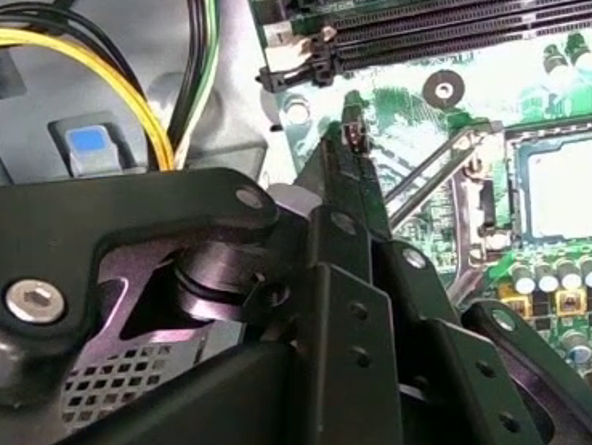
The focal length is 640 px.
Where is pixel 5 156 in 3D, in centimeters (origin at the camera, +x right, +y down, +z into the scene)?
(-10.5, -2.4, 22.8)

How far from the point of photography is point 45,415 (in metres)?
0.072

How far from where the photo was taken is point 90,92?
0.211 metres

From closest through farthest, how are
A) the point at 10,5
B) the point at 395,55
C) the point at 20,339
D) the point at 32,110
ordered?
1. the point at 20,339
2. the point at 10,5
3. the point at 395,55
4. the point at 32,110

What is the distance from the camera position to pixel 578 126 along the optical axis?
0.184 m

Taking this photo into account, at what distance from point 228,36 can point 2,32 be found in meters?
0.075

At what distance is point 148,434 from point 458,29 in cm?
14.0

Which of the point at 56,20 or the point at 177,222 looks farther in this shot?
the point at 56,20

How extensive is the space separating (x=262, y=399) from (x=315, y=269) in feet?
0.088

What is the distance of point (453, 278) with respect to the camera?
0.225 meters

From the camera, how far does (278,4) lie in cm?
15.7

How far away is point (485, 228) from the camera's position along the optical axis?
0.209m

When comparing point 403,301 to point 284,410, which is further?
point 403,301

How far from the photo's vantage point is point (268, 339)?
3.90 inches

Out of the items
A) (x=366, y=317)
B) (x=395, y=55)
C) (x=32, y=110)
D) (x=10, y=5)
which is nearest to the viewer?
(x=366, y=317)

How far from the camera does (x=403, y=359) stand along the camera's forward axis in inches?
4.22

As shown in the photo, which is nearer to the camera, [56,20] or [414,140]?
[56,20]

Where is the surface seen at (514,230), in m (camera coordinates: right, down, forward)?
(0.071, 0.003, 0.207)

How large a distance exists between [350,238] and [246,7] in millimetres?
96

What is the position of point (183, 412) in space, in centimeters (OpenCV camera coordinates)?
(-1.3, 2.1, 7.1)

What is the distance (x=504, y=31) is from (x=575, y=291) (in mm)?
94

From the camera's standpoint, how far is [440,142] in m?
0.195
